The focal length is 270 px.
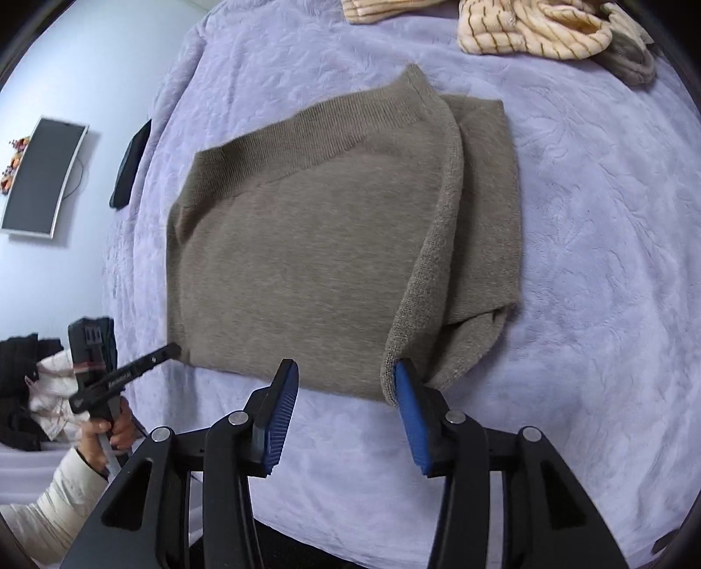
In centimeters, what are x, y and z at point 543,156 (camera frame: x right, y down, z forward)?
(14.6, -10.3, 13.6)

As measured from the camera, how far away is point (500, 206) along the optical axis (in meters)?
0.148

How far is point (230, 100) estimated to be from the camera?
34.5 cm

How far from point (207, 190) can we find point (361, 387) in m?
0.279

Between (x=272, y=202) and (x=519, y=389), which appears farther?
(x=272, y=202)

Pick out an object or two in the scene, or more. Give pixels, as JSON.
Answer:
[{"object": "wall monitor", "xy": [39, 174]}]

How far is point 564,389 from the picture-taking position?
12.5 centimetres

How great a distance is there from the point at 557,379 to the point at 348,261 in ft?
0.565

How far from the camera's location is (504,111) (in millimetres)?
148

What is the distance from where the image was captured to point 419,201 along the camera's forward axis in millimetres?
176

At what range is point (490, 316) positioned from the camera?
5.81 inches

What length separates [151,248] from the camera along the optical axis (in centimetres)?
43.1

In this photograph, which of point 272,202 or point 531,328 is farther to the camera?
point 272,202

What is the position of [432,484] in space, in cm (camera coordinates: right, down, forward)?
(6.6, 14.0, 15.8)

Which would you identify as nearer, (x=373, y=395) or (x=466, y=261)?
(x=466, y=261)

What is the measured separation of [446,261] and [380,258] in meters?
0.053

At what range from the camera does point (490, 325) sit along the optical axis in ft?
0.480

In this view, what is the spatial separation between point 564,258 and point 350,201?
165 mm
